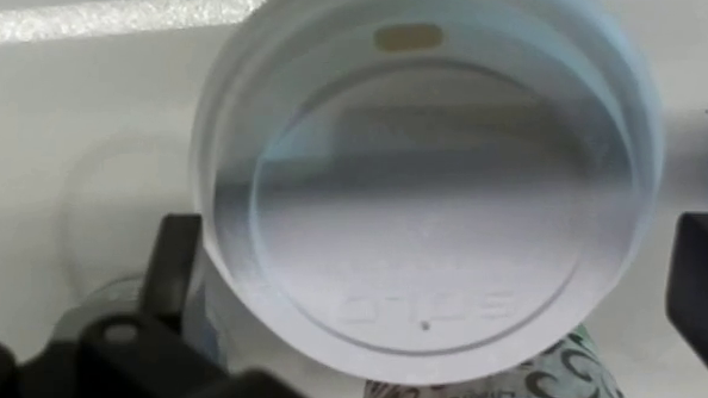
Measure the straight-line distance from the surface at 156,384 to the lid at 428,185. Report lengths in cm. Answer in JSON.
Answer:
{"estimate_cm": 6.7}
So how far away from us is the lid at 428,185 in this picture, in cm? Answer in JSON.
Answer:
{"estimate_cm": 15.4}
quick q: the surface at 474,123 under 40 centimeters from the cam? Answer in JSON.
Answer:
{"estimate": true}
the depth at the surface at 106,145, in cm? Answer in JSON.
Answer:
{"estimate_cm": 29.4}
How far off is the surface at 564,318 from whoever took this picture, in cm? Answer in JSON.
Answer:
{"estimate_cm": 17.1}
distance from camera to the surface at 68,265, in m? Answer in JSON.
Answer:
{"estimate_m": 0.318}
